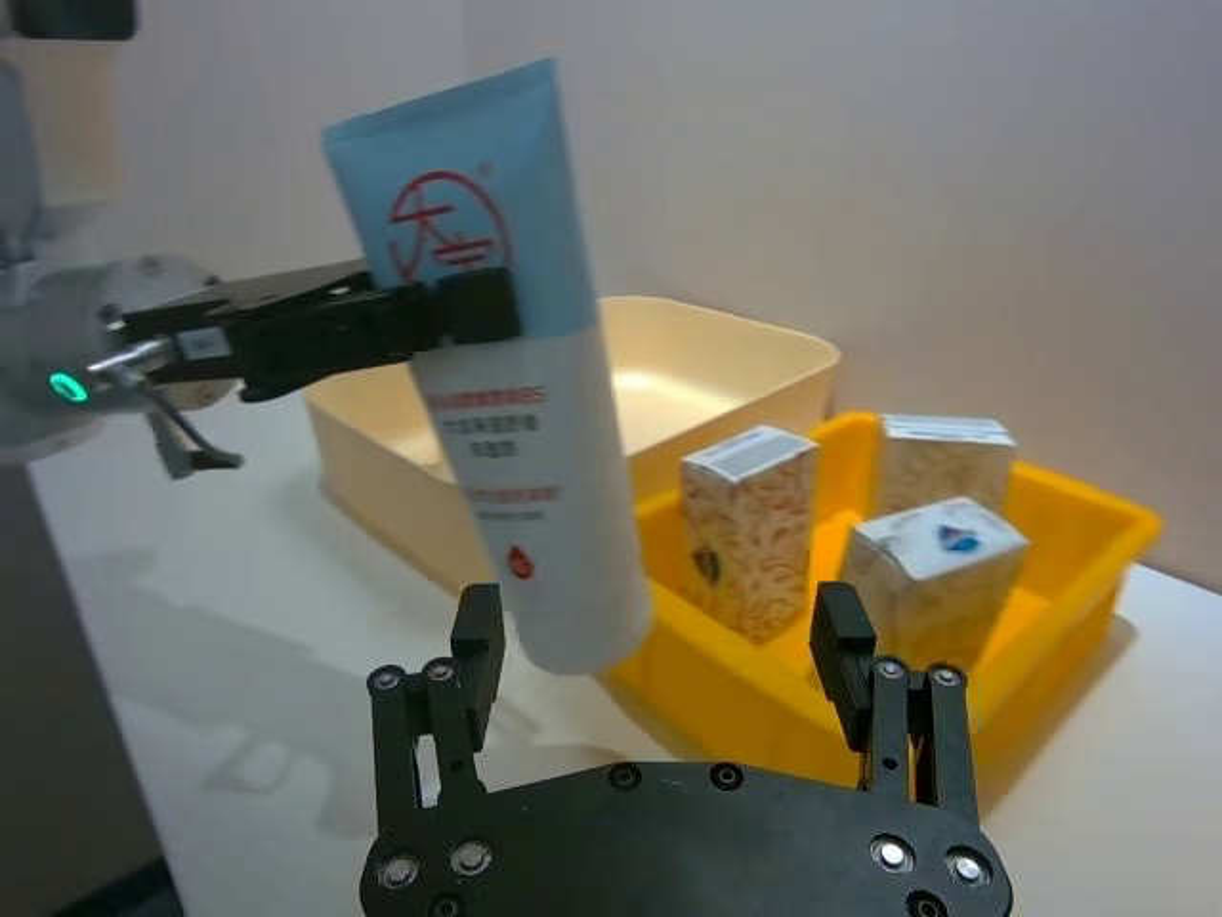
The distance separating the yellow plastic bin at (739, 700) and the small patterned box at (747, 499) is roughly 9.1cm.
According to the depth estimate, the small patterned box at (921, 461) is 37.1cm from the camera.
